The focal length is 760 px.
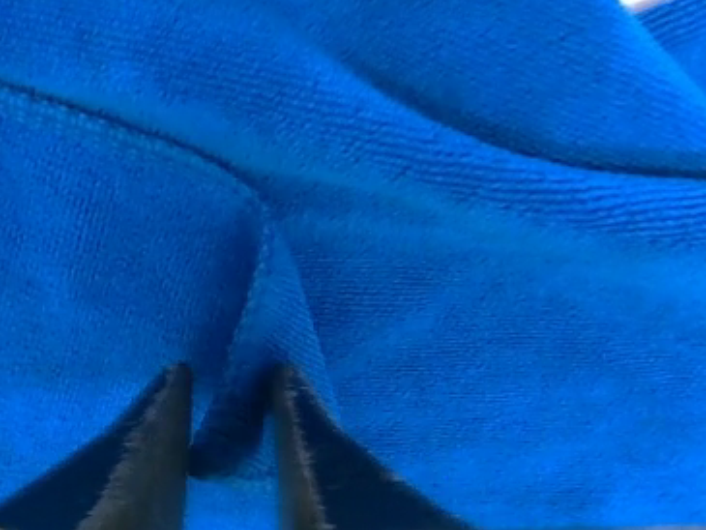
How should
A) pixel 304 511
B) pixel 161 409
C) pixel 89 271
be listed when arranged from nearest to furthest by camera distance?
pixel 304 511, pixel 161 409, pixel 89 271

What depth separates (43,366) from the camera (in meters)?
0.149

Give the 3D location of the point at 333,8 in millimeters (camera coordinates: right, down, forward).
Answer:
(-3, -43, 125)

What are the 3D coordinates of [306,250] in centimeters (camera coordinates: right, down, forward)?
(-0.9, -0.3, 14.8)

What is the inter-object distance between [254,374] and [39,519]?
7.6cm

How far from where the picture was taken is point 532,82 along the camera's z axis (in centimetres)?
13.5

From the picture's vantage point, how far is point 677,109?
0.141 meters

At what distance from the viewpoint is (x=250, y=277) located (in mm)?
145

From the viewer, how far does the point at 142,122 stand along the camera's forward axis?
12.9 cm

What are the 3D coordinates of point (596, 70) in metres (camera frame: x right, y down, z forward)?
(0.042, -0.034, 0.135)

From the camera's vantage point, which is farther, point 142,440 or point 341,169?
point 341,169

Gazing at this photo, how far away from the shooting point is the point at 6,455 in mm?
156

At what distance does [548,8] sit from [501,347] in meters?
0.075

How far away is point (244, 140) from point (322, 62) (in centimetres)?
1.9

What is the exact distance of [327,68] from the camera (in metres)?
0.128

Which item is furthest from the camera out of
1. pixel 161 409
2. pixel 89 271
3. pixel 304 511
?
pixel 89 271

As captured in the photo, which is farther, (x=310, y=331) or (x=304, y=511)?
(x=310, y=331)

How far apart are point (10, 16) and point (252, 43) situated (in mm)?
40

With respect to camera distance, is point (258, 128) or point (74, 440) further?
point (74, 440)

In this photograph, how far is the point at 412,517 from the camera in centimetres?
8.0

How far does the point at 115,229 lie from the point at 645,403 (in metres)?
0.131

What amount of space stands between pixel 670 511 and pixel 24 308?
0.172 m

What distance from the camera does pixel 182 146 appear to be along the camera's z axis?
0.440ft
